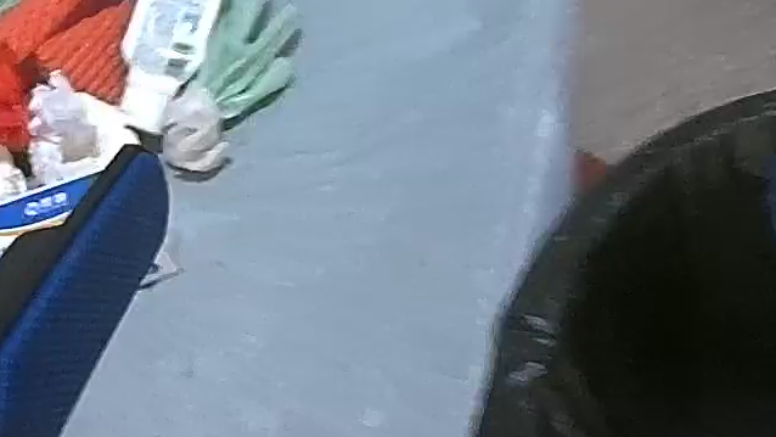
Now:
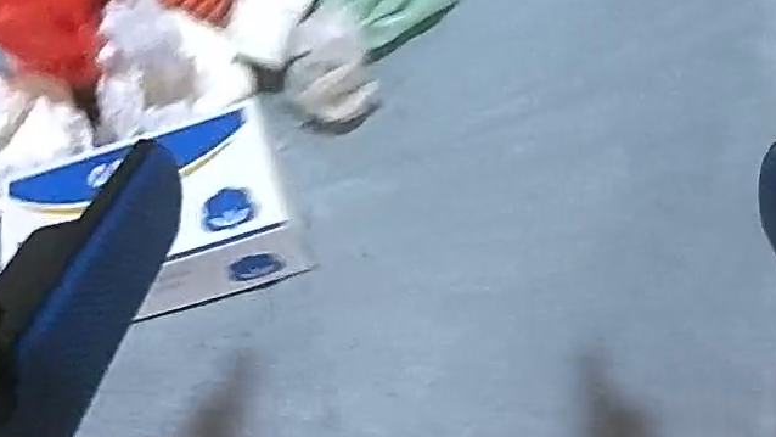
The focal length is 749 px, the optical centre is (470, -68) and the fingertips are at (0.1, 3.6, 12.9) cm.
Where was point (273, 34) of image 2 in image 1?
[152, 110]
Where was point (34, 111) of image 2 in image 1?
out of view
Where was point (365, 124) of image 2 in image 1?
[220, 174]
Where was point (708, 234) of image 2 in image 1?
[450, 243]
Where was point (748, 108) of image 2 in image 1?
[491, 157]
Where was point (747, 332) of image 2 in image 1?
[467, 308]
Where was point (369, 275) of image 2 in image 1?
[219, 276]
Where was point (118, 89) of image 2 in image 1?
[44, 150]
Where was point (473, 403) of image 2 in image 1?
[288, 361]
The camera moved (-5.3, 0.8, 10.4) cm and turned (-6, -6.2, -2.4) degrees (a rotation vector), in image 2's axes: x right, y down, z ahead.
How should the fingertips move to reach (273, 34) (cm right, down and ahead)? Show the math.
Same point in image 1: (152, 110)
Lens distortion: too large to triangulate
Depth by eye ≈ 28.5 cm
Right of the camera ≈ -7.8 cm
Down from the camera ≈ 4.0 cm
From the fingertips = (right, down, depth) - fingertips = (-7.8, 4.0, 28.5) - (0.1, 3.6, 12.9) = (-7.9, 0.4, 15.6) cm
Is that point where the fingertips would close? no
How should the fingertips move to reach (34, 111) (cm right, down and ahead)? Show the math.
Same point in image 1: out of view, so can't triangulate
Depth by eye ≈ 24.2 cm
Right of the camera ≈ -16.4 cm
Down from the camera ≈ 6.7 cm
From the fingertips = (right, down, depth) - fingertips = (-16.4, 6.7, 24.2) - (0.1, 3.6, 12.9) = (-16.5, 3.1, 11.3) cm
Is that point where the fingertips would close? no
